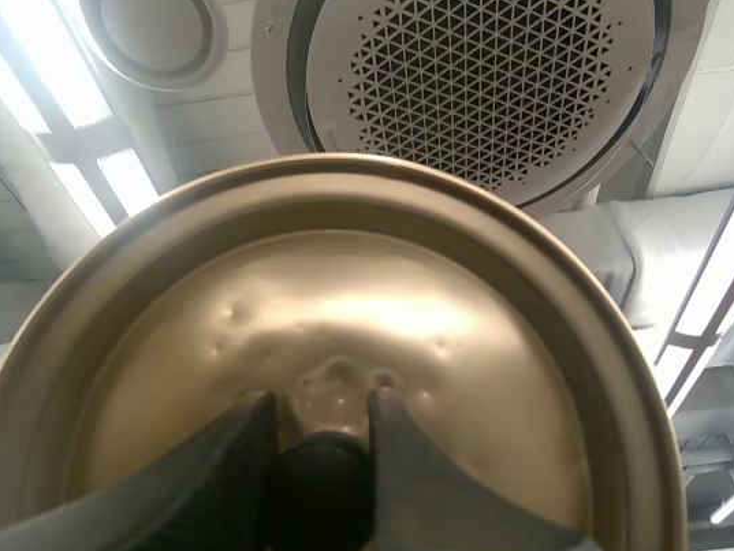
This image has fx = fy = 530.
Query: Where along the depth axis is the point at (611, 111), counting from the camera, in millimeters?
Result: 1234 mm.
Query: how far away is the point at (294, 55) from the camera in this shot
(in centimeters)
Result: 111.0 cm.
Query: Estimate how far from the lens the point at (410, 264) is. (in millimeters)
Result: 154 mm.
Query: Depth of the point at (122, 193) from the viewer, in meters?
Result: 1.476 m.
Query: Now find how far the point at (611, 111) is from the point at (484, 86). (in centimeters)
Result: 32.7 cm.
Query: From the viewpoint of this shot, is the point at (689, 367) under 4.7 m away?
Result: Yes.
